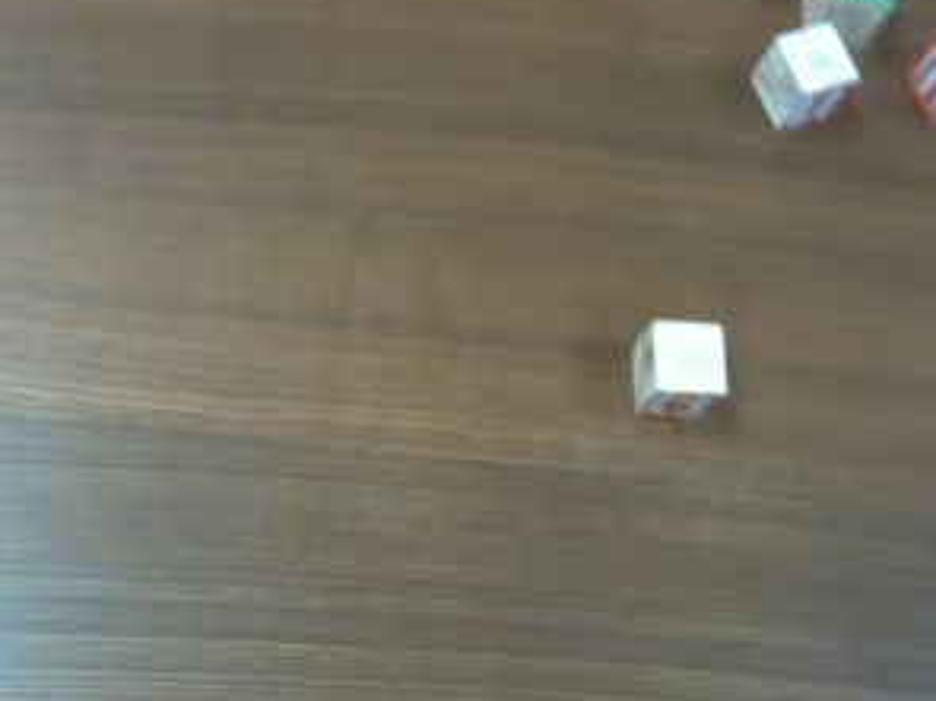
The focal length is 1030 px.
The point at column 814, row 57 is 31 mm above the tabletop.
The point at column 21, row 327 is 0 mm above the tabletop.
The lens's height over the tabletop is 401 mm.
